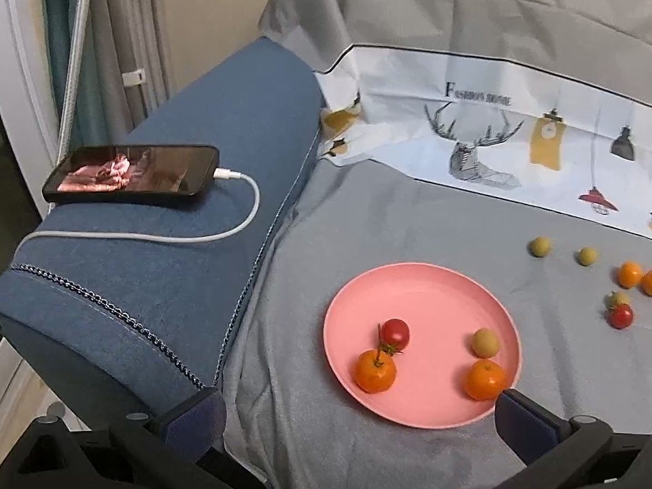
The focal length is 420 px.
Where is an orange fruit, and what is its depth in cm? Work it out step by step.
Location: (484, 383)
Opposite edges: (474, 399), (496, 363)
Size in the image = √((496 - 474)² + (399 - 363)²) = 42 px
Real size ≈ 4.0 cm
Distance from the camera = focal length × real size / size in the image = 420 × 4.0 / 42 = 40.0 cm
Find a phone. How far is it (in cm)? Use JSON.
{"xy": [137, 175], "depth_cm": 30.7}
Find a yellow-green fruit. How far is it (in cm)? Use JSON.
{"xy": [486, 346], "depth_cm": 40.7}
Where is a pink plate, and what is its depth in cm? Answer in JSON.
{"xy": [440, 303], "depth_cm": 45.4}
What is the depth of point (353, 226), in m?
0.53
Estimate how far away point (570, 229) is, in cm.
58.6
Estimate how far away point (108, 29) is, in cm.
57.8
